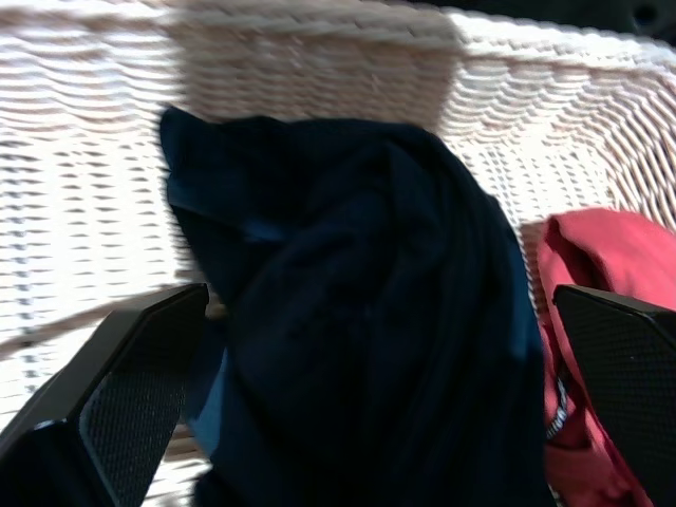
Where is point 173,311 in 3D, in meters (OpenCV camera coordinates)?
(-0.034, 0.011, 0.088)

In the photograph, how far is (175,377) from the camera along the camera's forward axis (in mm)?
89

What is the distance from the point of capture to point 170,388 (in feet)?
0.283

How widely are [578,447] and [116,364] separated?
0.188m

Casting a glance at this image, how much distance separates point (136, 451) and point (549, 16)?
246 mm

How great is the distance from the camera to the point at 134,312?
80 mm

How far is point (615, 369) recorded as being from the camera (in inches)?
3.27

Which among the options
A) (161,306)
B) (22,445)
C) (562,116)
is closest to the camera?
(22,445)

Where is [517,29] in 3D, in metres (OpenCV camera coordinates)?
(0.064, -0.081, 0.146)

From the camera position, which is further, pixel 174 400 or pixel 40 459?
pixel 174 400

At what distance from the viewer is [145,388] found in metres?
0.076

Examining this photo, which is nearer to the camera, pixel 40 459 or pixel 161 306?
pixel 40 459

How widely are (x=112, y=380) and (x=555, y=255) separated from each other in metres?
0.201

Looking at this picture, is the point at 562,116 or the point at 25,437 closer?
the point at 25,437

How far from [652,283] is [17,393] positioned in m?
0.255

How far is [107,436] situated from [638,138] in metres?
0.263

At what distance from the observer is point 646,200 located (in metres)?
0.225

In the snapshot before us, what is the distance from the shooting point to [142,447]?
2.93 inches

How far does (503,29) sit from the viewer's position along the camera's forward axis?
0.144 m

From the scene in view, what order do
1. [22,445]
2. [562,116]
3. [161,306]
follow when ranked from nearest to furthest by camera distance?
[22,445] < [161,306] < [562,116]

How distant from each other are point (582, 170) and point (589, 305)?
167 mm

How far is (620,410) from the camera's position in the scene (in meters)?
0.082

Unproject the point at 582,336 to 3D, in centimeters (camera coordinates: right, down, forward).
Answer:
(5.6, 1.8, 9.4)
